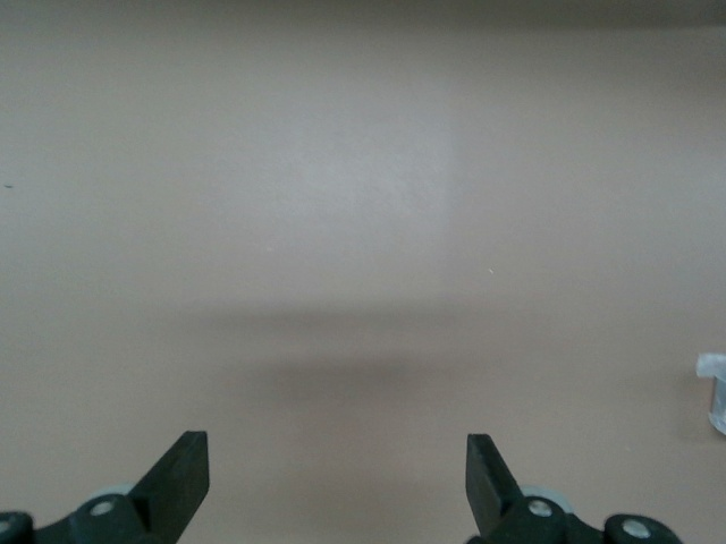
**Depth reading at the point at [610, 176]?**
55.5 cm

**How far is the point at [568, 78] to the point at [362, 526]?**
63.4 cm

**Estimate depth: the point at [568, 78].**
54.2 cm

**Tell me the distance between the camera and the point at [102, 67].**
51.8 cm

